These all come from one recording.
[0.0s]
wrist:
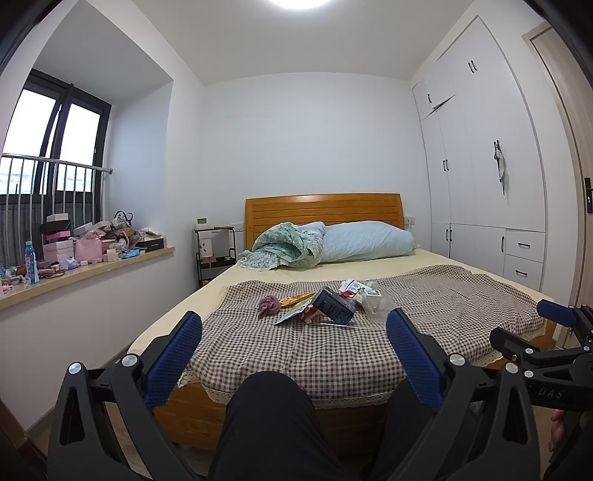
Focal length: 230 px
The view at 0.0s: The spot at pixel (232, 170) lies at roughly two hundred forty-one centimetres from the camera.
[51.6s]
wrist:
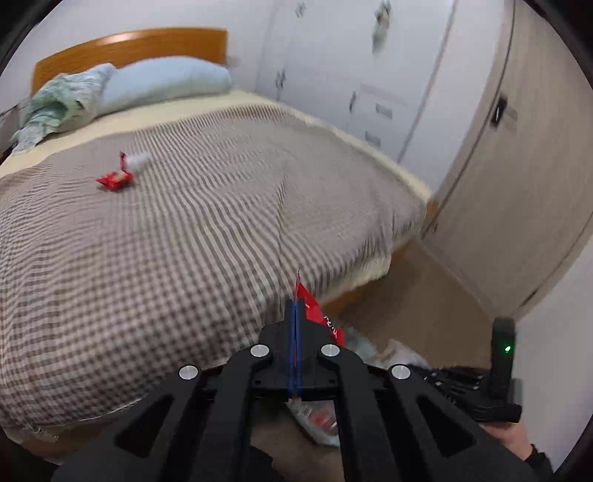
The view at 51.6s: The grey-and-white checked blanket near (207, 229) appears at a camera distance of thirty centimetres.
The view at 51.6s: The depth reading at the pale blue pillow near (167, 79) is eighty-four centimetres.
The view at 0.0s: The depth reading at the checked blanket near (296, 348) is fifty-five centimetres.
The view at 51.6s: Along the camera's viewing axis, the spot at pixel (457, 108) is seventy-seven centimetres out.
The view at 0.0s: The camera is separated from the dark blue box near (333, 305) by sixty-six centimetres.
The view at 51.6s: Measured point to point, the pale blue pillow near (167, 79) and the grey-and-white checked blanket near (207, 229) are one hundred nineteen centimetres apart.
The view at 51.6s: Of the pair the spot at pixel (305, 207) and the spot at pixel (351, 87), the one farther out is the spot at pixel (351, 87).
